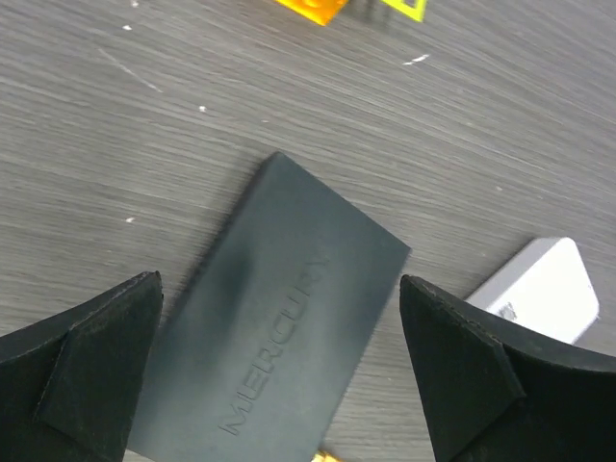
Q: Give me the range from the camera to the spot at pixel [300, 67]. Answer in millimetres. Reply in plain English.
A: Around 254 mm.
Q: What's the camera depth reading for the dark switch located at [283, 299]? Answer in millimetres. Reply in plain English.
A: That's 211 mm.
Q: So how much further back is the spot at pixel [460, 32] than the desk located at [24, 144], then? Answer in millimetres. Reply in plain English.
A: 125 mm.
